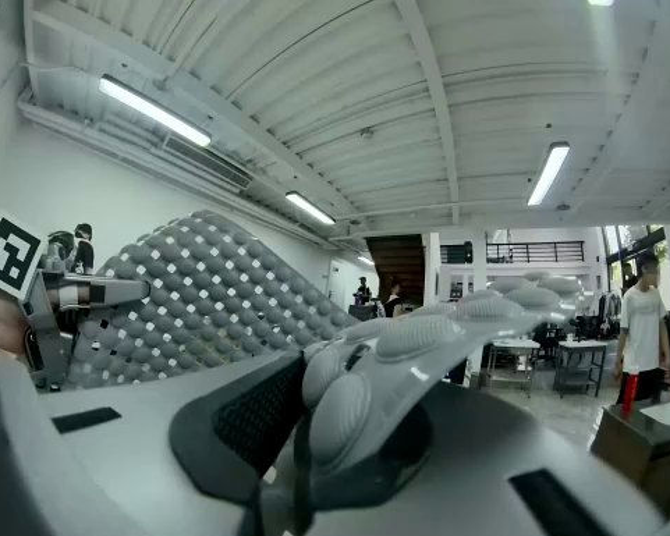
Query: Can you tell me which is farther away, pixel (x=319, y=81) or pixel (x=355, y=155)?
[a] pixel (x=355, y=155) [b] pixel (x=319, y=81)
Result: a
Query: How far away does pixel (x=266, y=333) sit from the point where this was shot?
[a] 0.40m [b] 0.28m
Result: b
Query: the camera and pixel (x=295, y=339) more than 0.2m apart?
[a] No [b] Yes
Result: b
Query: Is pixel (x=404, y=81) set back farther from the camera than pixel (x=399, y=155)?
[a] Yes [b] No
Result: b
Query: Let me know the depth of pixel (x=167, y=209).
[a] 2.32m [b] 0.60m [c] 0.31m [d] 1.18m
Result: a
